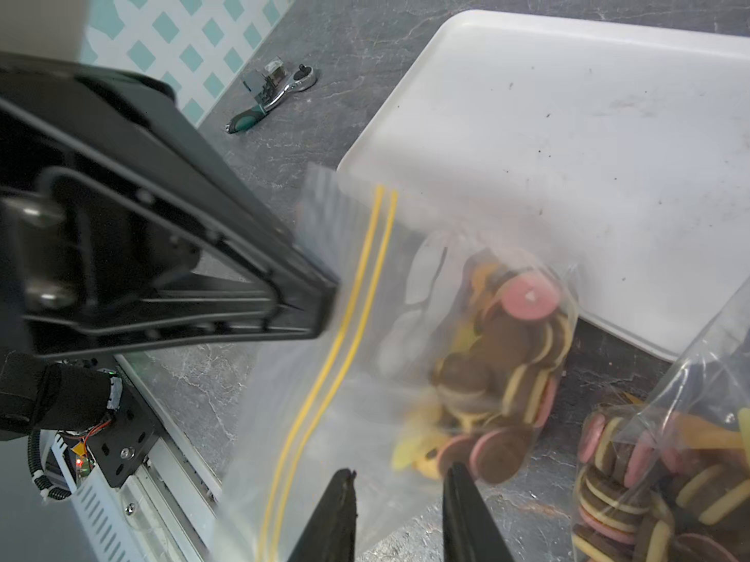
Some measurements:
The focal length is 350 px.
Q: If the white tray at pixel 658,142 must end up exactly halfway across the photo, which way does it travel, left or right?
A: Left
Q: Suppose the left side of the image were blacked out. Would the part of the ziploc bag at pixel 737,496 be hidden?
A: No
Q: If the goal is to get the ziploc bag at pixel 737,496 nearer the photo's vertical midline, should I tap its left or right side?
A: Right
